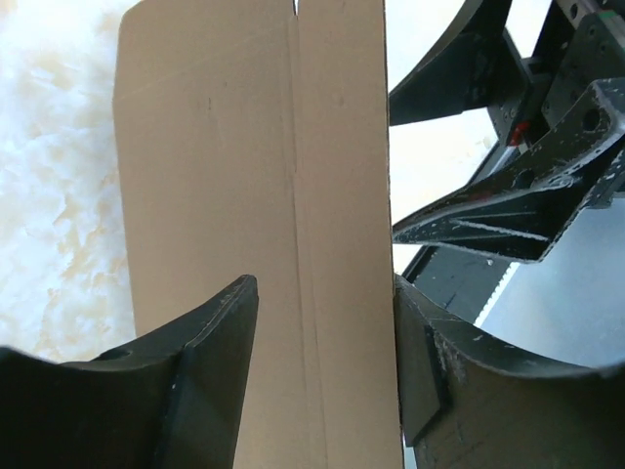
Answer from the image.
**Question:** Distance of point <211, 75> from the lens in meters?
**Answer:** Looking through the camera, point <211, 75> is about 0.201 m away.

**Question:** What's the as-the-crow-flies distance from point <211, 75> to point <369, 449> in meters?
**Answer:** Point <369, 449> lies at a distance from point <211, 75> of about 0.190 m.

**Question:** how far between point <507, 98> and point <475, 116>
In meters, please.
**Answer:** In the real scene, point <507, 98> and point <475, 116> are separated by 0.300 m, point to point.

